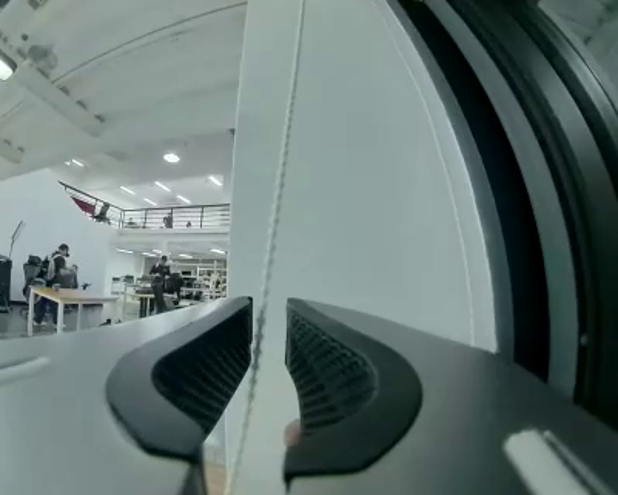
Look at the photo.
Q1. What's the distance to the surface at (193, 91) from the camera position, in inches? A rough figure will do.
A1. Approximately 52 in.

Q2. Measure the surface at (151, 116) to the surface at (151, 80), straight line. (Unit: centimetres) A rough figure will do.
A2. 35 cm

